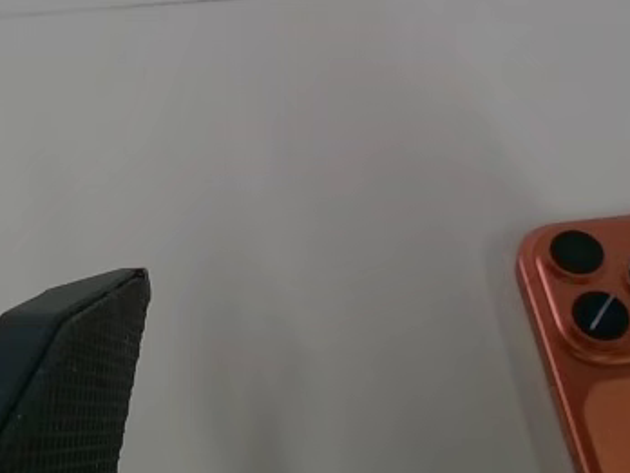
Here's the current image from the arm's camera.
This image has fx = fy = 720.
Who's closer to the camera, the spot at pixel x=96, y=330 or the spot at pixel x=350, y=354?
The spot at pixel x=96, y=330
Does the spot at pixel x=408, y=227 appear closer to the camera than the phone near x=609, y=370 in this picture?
No
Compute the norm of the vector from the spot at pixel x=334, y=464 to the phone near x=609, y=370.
7.0 centimeters
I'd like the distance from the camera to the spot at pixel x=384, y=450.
17.2 centimeters
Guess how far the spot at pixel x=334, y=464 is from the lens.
17.0 centimeters
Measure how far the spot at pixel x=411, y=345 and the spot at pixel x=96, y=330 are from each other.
11.9 centimeters
